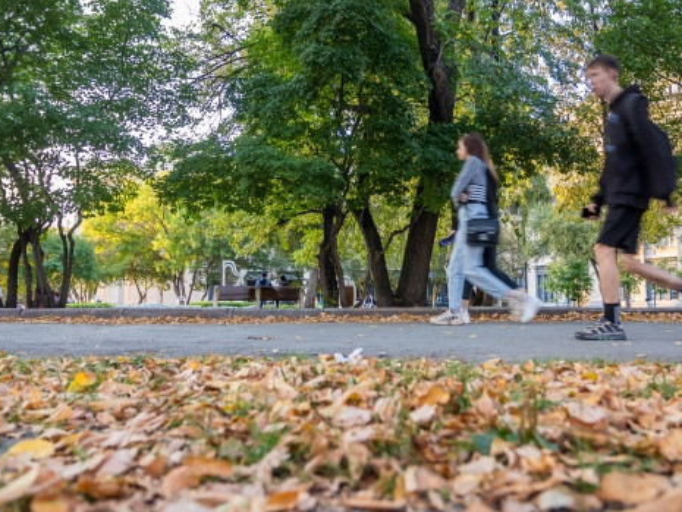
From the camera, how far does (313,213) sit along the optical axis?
1873cm

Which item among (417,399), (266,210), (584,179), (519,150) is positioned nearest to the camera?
(417,399)

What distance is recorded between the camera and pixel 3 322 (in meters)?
12.7

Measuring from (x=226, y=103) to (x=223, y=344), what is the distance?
11.6 m

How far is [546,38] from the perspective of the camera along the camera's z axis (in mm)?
13822

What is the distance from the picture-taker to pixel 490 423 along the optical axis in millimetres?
2393

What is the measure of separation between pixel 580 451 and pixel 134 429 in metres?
1.66

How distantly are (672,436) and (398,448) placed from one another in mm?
869

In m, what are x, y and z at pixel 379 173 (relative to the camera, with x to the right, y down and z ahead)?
(0.72, -1.55, 12.85)

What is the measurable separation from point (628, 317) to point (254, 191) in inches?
294

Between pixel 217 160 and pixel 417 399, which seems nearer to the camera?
pixel 417 399

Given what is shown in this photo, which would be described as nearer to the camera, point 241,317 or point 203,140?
point 241,317

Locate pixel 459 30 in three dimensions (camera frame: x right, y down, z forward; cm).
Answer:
(215, -408, 1226)

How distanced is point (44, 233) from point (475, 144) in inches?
600

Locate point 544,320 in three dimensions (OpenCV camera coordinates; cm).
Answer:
(359, 114, 1188)

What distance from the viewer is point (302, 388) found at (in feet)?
11.0

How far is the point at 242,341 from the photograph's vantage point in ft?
22.3

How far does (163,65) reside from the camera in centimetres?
1654

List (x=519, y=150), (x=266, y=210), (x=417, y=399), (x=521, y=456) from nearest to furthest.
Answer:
1. (x=521, y=456)
2. (x=417, y=399)
3. (x=519, y=150)
4. (x=266, y=210)

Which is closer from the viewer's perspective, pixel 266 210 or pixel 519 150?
pixel 519 150

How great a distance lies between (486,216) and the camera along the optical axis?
24.9ft

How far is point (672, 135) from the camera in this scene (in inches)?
648

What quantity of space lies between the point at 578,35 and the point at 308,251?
1446 centimetres
